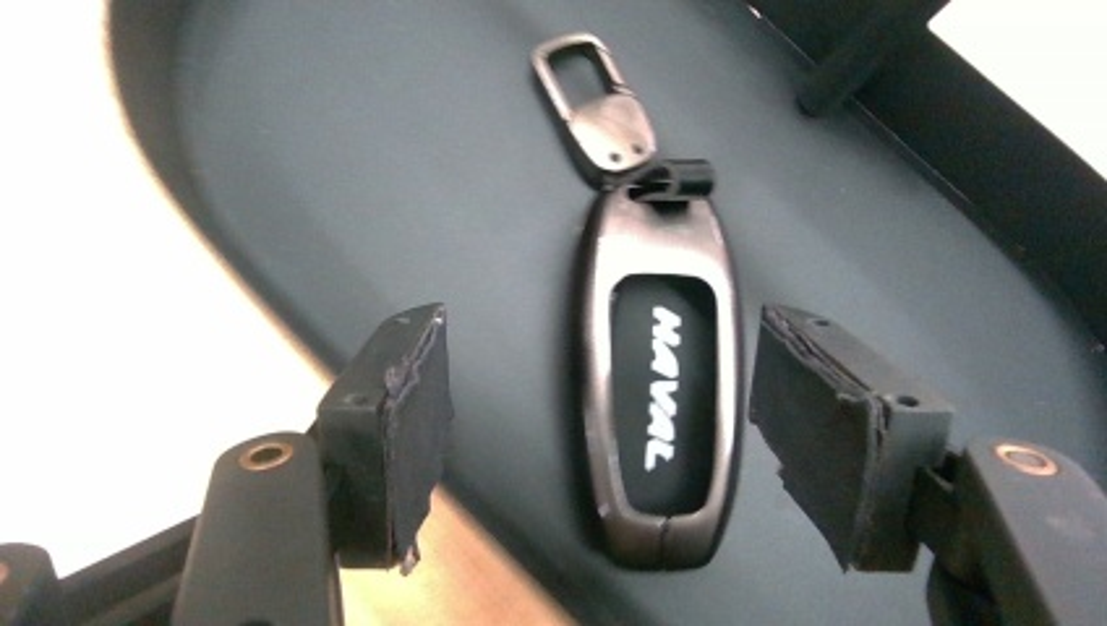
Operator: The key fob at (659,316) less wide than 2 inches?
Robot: yes
